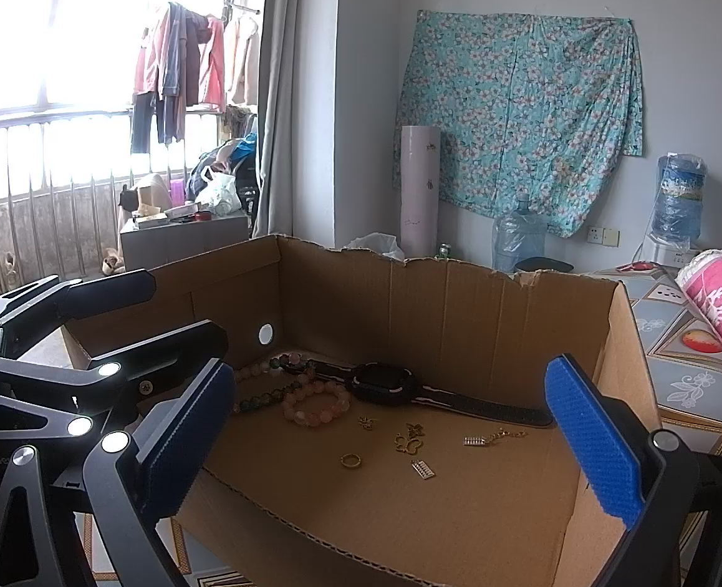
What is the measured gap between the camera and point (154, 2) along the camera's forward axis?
5.879 ft

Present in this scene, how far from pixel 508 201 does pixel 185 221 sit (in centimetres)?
177.7

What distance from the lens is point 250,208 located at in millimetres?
1984

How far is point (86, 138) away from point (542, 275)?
2599 mm

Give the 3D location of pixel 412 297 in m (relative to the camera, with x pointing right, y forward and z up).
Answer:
(0.039, 0.283, -0.003)

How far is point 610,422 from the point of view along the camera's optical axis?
0.067 metres

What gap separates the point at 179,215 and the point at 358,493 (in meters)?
1.441

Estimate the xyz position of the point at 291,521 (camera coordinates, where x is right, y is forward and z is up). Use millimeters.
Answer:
(-38, 173, -121)

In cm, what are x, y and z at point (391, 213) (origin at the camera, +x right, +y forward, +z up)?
(19.8, 245.8, 52.8)

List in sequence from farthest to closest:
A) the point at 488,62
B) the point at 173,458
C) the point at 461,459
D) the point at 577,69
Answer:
1. the point at 488,62
2. the point at 577,69
3. the point at 461,459
4. the point at 173,458

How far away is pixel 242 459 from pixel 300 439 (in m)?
0.043

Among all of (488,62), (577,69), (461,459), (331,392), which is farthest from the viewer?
(488,62)

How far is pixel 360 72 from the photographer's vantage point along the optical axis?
1959 millimetres

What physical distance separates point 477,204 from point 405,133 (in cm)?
62.0

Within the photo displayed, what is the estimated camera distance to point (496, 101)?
2.037 m

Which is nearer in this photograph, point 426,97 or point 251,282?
point 251,282

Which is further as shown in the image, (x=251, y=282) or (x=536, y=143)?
(x=536, y=143)

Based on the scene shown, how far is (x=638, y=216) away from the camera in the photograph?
175.1 centimetres

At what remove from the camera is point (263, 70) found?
1877 mm

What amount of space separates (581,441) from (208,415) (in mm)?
92

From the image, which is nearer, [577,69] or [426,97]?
[577,69]

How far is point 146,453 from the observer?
0.063 m

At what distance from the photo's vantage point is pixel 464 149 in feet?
7.215
